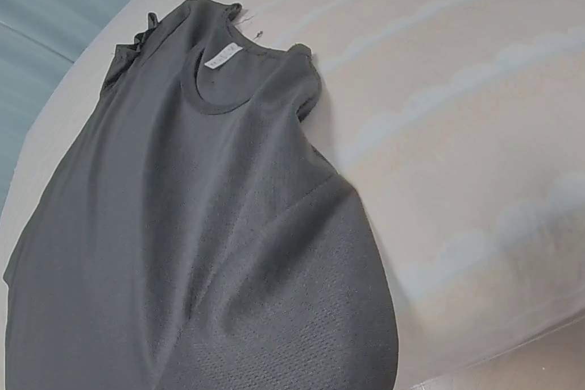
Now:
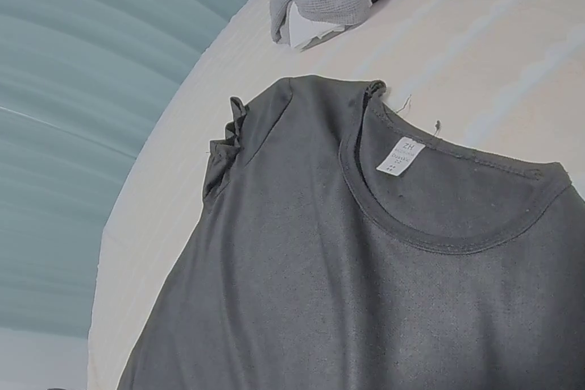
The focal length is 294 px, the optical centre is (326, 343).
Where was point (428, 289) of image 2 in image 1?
[200, 140]
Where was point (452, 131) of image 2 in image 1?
[266, 40]
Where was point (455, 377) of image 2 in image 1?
[195, 196]
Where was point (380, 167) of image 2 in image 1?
[207, 63]
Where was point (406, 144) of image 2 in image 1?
[231, 47]
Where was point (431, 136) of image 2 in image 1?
[249, 41]
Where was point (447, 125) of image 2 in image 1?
[265, 35]
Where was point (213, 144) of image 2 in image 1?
[119, 47]
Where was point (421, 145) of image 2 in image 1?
[240, 48]
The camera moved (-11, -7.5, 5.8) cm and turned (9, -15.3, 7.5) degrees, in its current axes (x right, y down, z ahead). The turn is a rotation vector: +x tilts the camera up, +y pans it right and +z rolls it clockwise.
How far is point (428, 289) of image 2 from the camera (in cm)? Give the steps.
Same point in image 1: (200, 140)
Lens distortion: too large to triangulate
Depth ~ 15.5 cm
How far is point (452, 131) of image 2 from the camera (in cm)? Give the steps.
Same point in image 1: (266, 40)
Lens distortion: too large to triangulate
Depth ~ 15.4 cm
